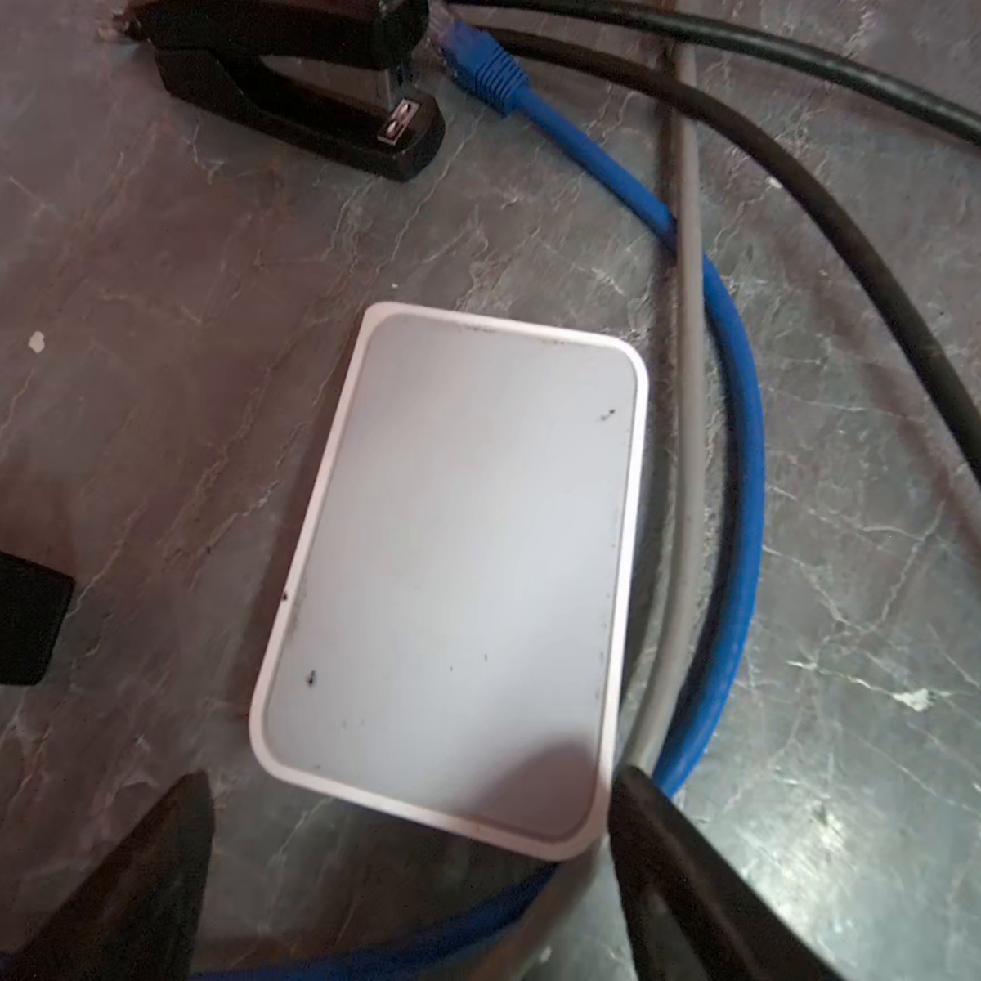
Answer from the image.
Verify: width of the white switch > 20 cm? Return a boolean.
False
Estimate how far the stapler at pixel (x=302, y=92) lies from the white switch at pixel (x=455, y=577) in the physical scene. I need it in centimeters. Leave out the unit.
16.2
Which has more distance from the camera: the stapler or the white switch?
stapler
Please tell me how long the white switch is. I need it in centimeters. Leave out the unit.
10.2
